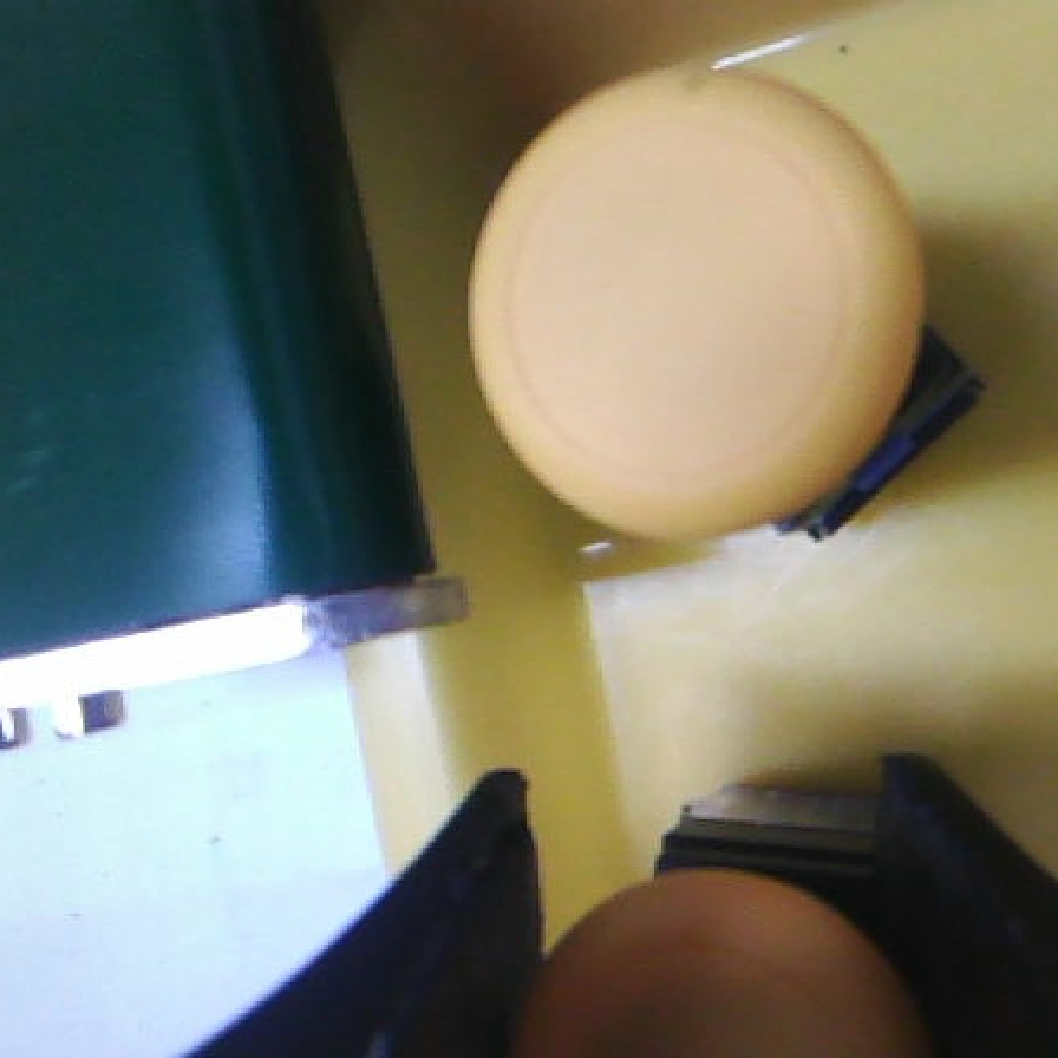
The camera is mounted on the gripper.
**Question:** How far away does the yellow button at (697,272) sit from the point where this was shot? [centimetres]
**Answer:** ~9.4 centimetres.

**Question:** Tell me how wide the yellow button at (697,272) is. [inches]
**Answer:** ~1.5 inches.

